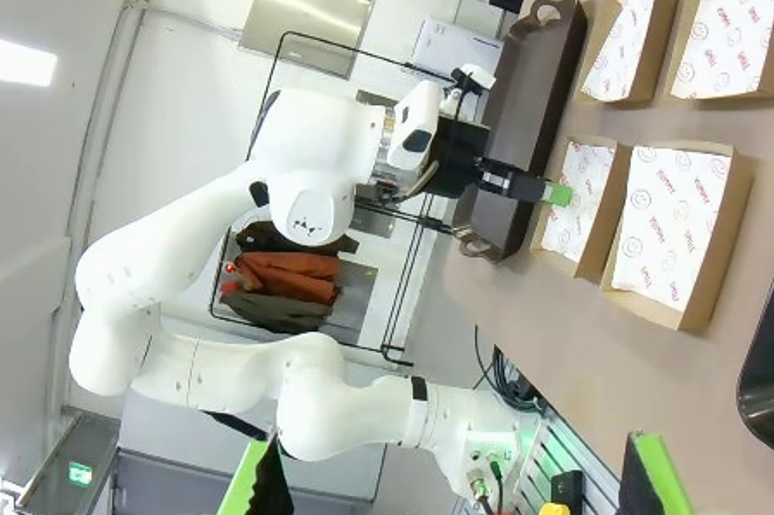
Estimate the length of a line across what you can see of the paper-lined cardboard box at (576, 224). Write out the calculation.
Real size ≈ 15.1 cm
Edge pixels: (563, 272), (601, 139)
Size in the image = √((601 - 563)² + (272 - 139)²) = 138 px
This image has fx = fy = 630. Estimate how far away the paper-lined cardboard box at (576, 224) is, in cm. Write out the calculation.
Depth = focal length · real size / size in the image = 630 · 15.1 / 138 = 68.9 cm
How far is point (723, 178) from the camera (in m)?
0.444
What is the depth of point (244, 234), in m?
3.832
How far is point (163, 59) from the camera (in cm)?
376.6
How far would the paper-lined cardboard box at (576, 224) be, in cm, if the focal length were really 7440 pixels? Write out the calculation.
Depth = focal length · real size / size in the image = 7440 · 15.1 / 138 = 814.1 cm
